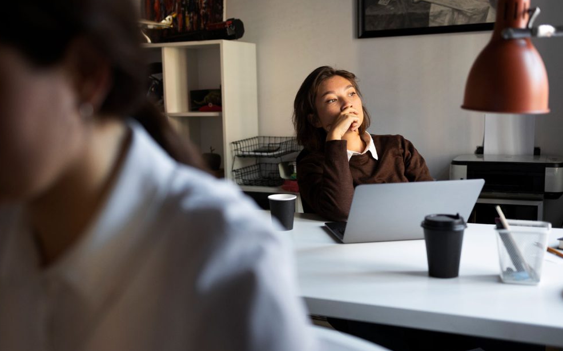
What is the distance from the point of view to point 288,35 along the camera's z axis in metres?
3.53

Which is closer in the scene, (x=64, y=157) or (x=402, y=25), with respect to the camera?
(x=64, y=157)

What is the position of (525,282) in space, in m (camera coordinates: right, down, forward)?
(0.54, 0.24, 1.26)

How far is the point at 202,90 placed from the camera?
3.62m

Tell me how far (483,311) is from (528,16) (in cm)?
61

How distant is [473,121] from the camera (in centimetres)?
317

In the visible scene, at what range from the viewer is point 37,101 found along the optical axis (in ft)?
1.63

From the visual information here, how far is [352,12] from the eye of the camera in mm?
3353

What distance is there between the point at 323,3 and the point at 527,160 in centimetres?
148

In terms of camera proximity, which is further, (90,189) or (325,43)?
(325,43)

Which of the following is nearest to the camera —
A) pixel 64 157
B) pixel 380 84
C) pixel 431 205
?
pixel 64 157

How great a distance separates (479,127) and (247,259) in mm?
2869

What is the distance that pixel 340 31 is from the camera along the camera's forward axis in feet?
11.1

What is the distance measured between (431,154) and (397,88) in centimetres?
43

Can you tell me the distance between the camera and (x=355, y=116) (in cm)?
225

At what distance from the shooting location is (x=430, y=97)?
325 cm

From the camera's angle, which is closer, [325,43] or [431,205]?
[431,205]

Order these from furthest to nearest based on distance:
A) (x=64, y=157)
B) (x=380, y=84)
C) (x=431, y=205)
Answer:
(x=380, y=84) → (x=431, y=205) → (x=64, y=157)

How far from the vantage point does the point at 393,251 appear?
4.96 ft

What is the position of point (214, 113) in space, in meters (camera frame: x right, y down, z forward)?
(-0.40, -0.37, 3.40)

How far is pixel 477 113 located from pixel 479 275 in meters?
2.06

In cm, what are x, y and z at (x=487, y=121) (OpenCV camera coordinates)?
(113, -30, 313)

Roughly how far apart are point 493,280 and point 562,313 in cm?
20
